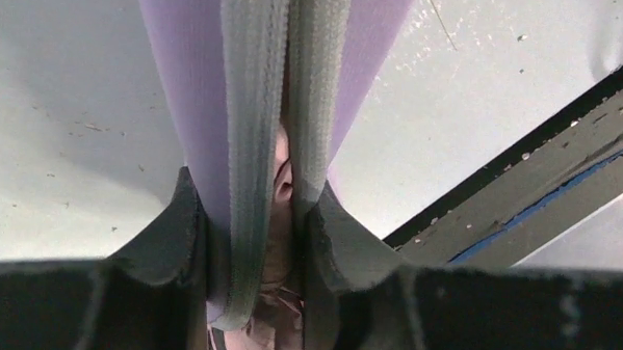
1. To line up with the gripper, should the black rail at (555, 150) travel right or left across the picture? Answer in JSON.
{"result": "left"}
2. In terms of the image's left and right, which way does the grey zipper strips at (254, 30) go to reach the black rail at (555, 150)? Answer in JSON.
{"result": "right"}
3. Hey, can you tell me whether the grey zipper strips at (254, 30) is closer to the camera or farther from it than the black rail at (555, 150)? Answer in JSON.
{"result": "closer"}
